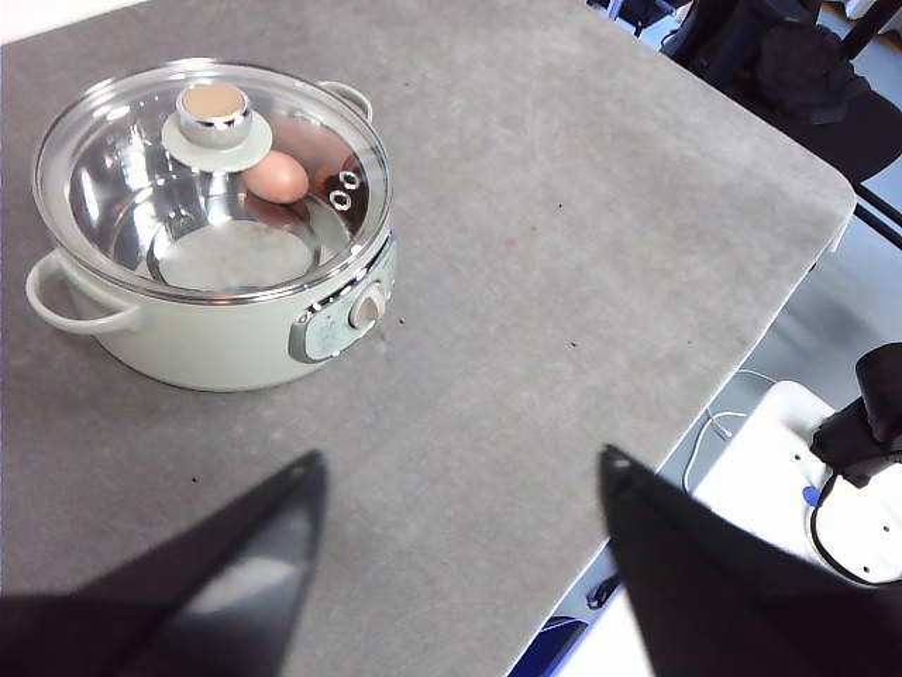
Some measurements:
Compute the distance between the fingertips and the pot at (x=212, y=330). (Unit: centimetres) Number only.
33.1

